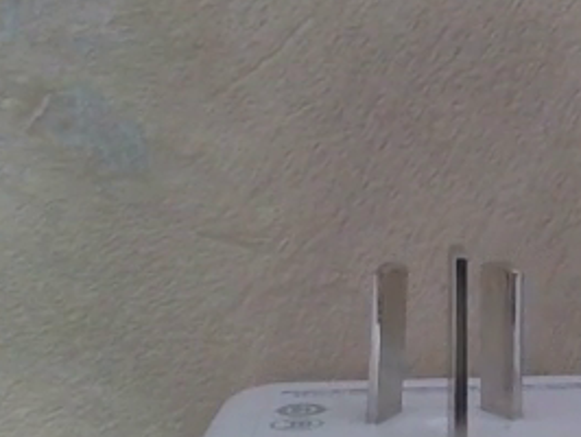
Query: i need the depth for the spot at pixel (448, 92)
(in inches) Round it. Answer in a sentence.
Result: The spot at pixel (448, 92) is at a depth of 5 in.
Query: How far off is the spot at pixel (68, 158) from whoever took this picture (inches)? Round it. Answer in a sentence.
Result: The distance from the camera to the spot at pixel (68, 158) is 5 in.
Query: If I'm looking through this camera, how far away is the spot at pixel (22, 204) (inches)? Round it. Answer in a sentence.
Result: Looking through the camera, the spot at pixel (22, 204) is about 5 in away.
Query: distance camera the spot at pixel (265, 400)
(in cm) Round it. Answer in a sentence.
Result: The spot at pixel (265, 400) sits 12 cm from the camera.
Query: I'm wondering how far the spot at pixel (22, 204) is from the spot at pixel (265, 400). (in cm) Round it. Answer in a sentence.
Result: The distance of the spot at pixel (265, 400) from the spot at pixel (22, 204) is about 4 cm.
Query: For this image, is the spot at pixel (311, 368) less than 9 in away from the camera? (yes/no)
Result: Yes.
